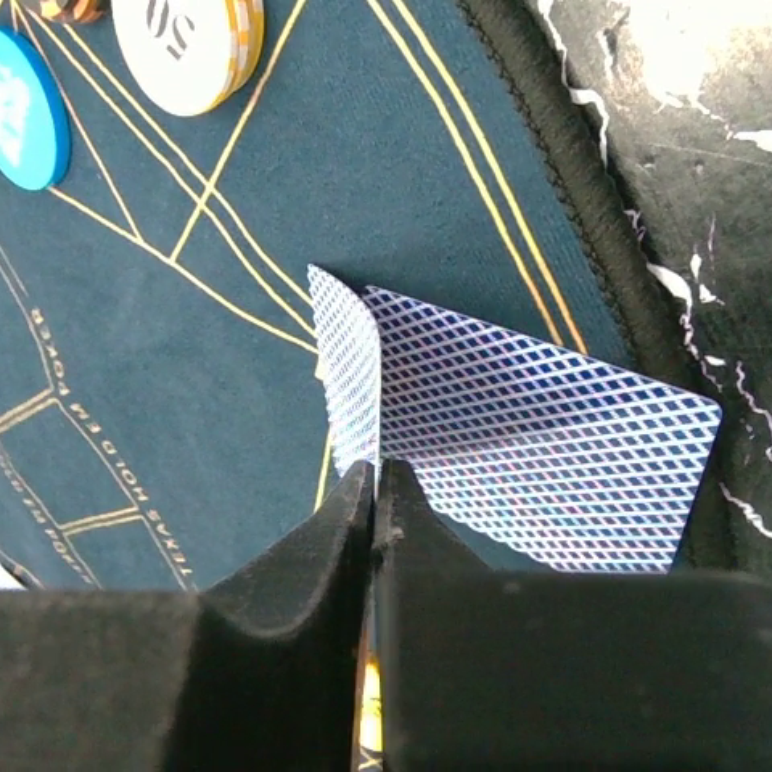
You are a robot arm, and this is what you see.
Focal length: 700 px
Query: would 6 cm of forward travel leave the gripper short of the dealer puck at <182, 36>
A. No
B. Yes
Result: B.
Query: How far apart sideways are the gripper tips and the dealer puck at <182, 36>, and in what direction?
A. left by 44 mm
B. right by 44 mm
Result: A.
